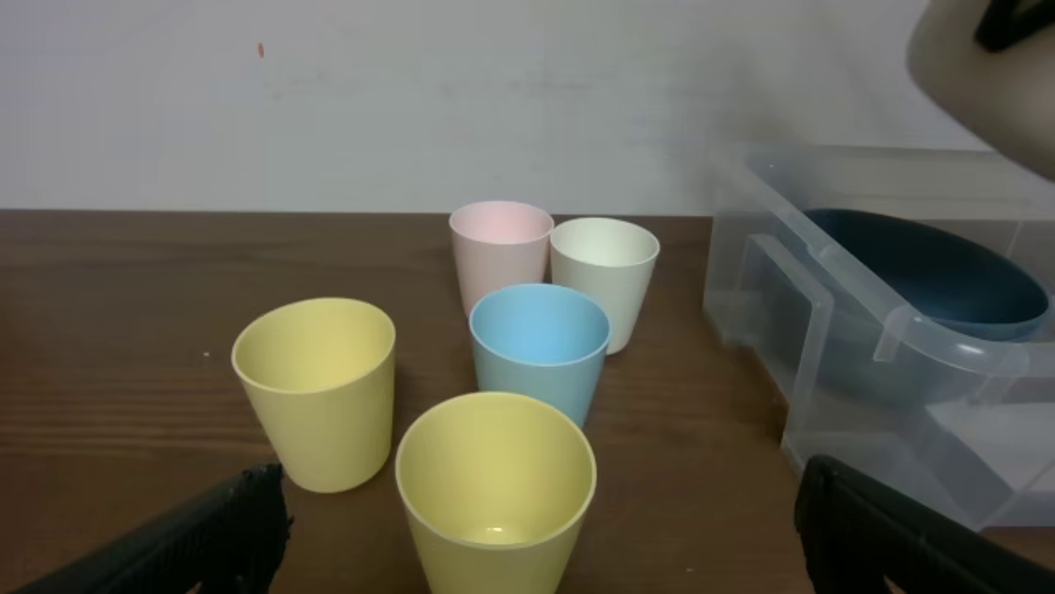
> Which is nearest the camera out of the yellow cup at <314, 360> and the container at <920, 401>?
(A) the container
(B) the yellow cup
(A) the container
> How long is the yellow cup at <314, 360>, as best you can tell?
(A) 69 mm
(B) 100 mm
(B) 100 mm
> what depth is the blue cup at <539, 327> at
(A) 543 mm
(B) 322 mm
(B) 322 mm
